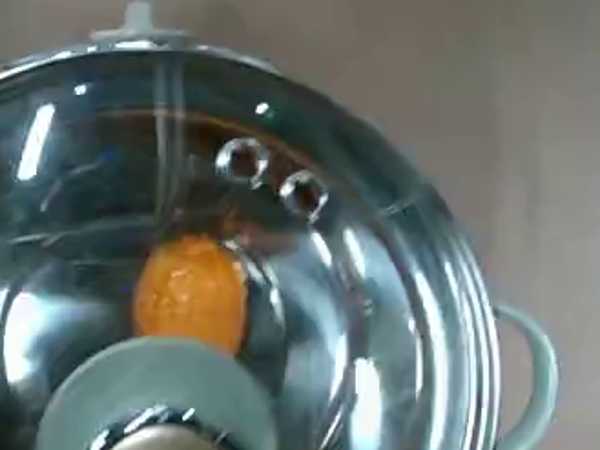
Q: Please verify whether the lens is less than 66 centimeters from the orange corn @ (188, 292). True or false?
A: true
